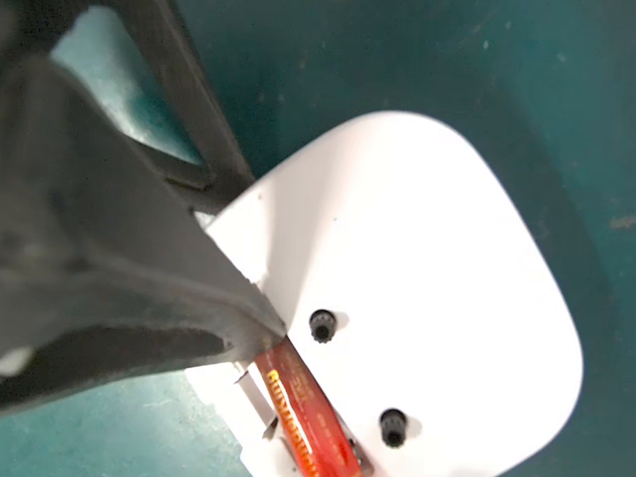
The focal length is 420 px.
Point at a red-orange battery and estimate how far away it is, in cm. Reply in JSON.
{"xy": [315, 440], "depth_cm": 10.9}
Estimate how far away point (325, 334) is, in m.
0.107
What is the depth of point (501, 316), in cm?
10.3
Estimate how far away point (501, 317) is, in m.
0.103
